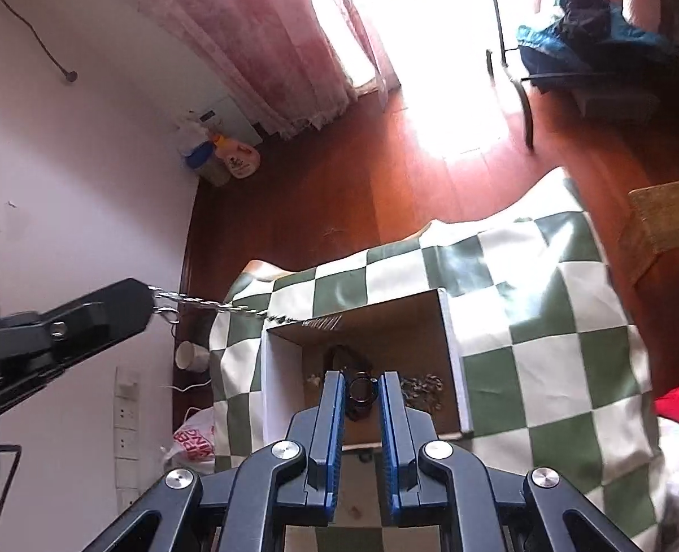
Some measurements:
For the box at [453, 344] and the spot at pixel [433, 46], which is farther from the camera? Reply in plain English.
That's the spot at pixel [433, 46].
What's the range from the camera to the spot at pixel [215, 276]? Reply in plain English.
I'd estimate 122.9 centimeters.
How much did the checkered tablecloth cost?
The photo can't show that.
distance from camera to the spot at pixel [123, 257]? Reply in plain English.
I'd say 97.0 centimeters.
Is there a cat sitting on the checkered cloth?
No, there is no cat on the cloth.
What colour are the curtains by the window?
Pink.
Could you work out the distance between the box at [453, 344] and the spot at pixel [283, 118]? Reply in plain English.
About 127.0 centimeters, straight-line.
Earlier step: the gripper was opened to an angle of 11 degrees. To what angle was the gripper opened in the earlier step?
11 degrees.
